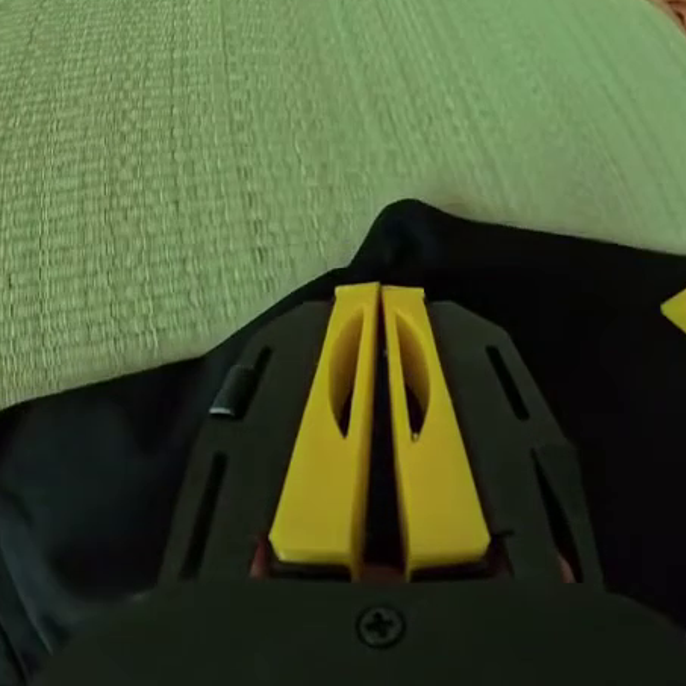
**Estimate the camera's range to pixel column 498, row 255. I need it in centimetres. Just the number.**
32

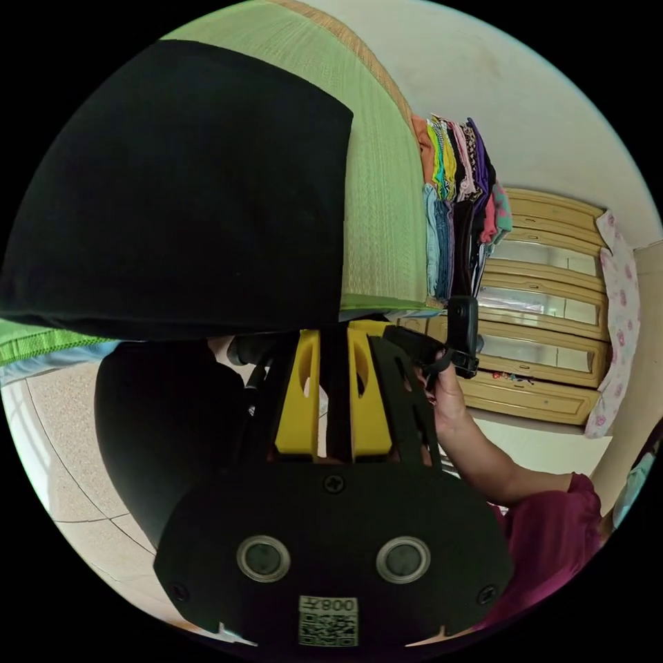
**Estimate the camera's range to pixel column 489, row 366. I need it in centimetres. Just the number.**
180

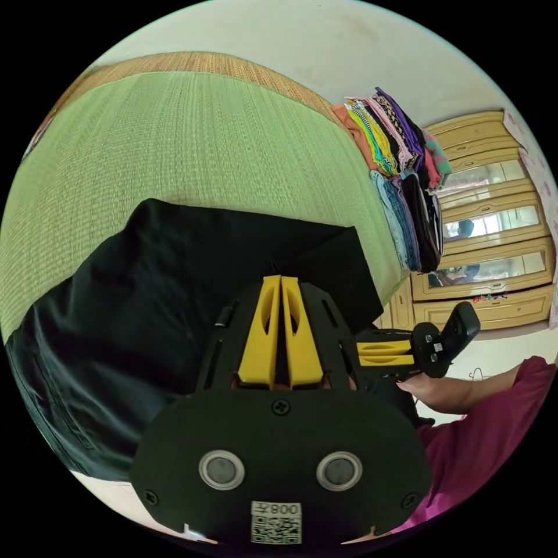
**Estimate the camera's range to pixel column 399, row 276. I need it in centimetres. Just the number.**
83

